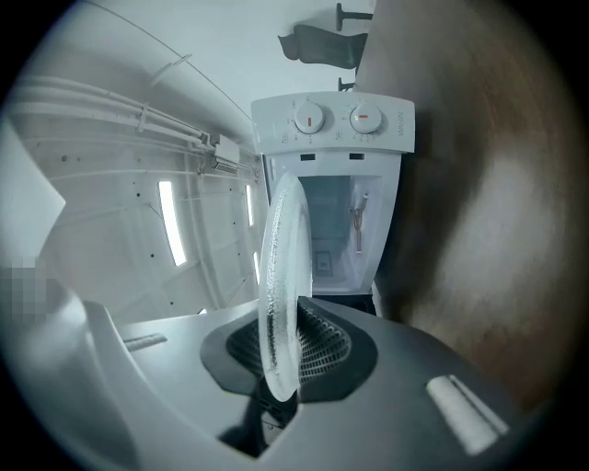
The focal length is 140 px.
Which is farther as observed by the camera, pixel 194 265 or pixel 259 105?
pixel 194 265

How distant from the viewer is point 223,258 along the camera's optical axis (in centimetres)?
364.2

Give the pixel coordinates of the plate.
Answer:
[280,276]

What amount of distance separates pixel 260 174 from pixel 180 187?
3.176 m

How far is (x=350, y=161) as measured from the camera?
204 millimetres

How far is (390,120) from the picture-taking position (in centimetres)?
13.7

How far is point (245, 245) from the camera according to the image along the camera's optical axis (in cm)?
456.8

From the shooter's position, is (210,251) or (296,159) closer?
(296,159)

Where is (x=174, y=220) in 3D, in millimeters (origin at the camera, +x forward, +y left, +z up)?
(1577, 1678, 161)

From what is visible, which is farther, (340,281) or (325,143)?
(340,281)

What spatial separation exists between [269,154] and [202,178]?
3360 mm

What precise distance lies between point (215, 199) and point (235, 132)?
1703 mm

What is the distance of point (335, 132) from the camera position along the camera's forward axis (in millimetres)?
162

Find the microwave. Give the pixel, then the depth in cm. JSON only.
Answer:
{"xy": [330, 129], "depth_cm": 16.1}

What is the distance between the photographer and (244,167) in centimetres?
404.0

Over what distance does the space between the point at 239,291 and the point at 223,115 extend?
15.903 ft

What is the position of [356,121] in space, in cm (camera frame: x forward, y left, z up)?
(14.5, -8.0, 14.4)

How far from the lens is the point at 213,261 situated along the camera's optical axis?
2.974m

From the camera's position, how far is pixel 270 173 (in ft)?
0.762
